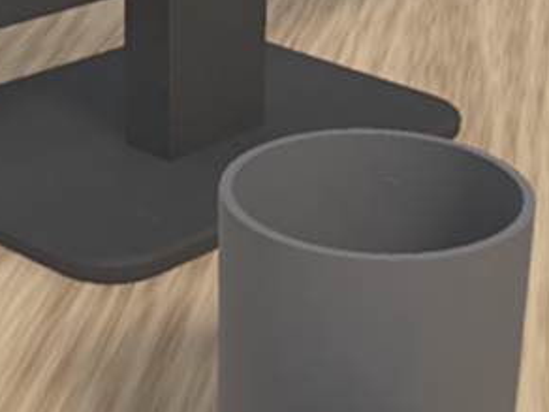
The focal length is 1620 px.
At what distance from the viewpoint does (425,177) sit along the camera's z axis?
0.45 meters

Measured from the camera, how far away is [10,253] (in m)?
0.58

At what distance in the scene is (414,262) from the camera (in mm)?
382

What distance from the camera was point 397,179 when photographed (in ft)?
1.50

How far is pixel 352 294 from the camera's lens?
386 mm
